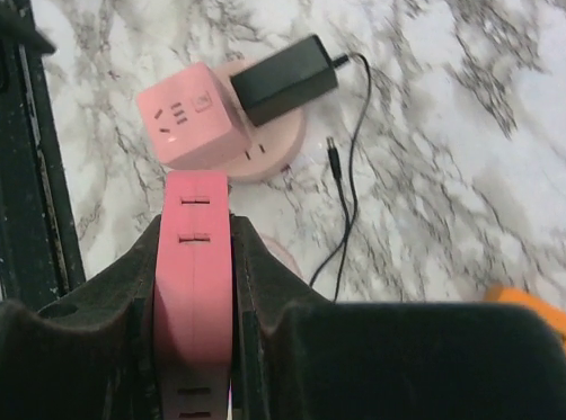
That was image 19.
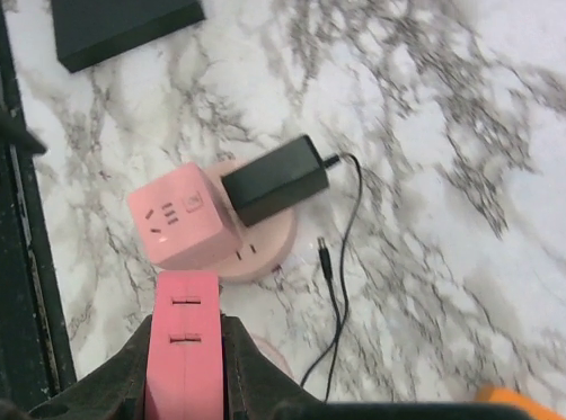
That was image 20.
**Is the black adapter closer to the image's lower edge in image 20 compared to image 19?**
yes

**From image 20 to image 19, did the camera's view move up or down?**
down

